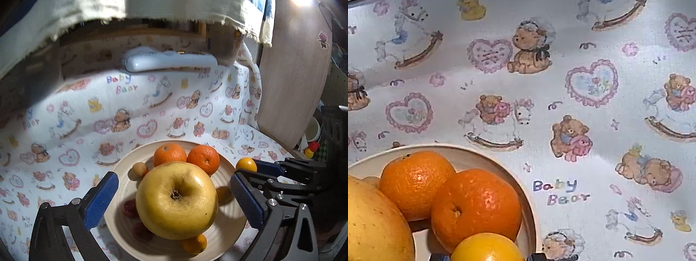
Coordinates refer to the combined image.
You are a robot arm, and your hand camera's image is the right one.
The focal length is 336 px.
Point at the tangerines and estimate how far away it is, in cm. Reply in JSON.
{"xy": [475, 206], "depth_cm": 16.6}
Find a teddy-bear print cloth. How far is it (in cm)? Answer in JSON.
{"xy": [679, 136], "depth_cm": 19.8}
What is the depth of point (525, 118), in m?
0.234
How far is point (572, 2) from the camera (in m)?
0.177
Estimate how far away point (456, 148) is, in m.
0.234
